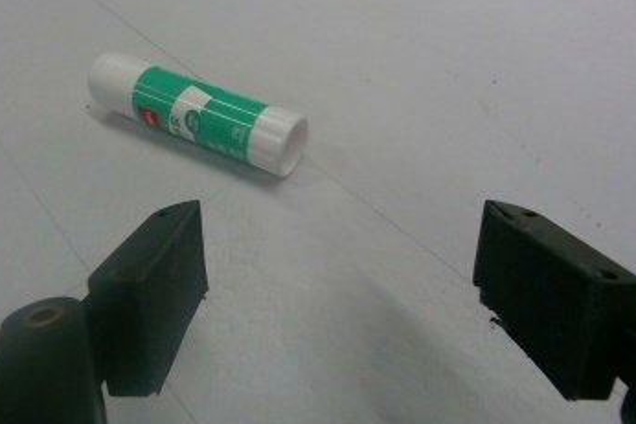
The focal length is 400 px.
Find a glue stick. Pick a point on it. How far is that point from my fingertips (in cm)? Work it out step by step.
Where the fingertips would meet: pixel (336, 226), depth ≈ 11.2 cm
Glue stick: pixel (254, 133), depth ≈ 15.0 cm
Ahead = object depth − fingertip depth = 15.0 − 11.2 = 3.8 cm
Right of the fingertips ≈ -2.7 cm
Down from the fingertips ≈ -3.3 cm
Total distance = √(ahead² + right² + down²) = √(3.8² + (-2.7)² + (-3.3)²) = 5.7 cm
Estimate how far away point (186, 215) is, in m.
0.085
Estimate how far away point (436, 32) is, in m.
0.233
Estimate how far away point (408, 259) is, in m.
0.144
